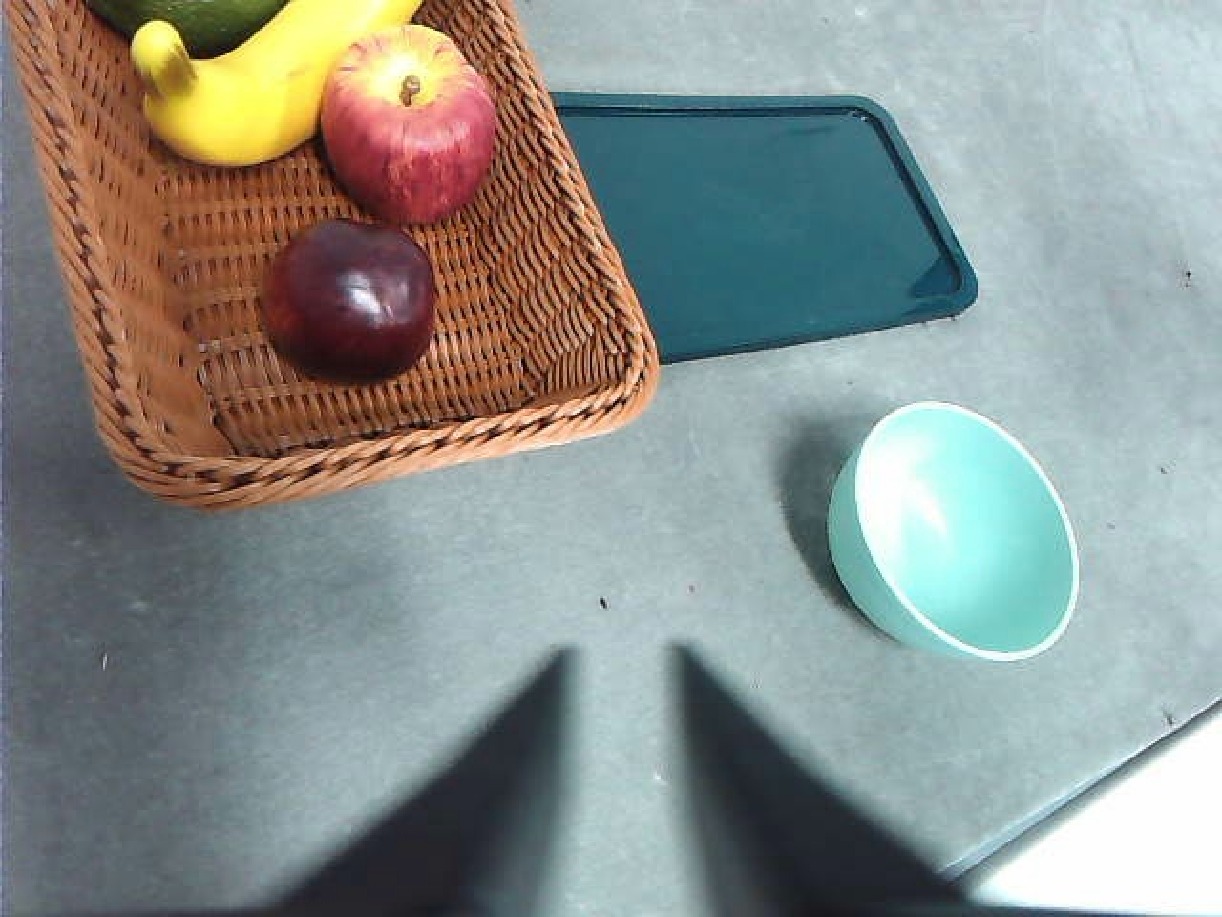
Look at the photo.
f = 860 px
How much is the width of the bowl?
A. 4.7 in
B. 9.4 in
A
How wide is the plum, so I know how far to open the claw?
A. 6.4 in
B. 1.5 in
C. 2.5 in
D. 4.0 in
C
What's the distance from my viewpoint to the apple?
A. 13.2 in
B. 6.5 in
A
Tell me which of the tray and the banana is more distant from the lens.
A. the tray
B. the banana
A
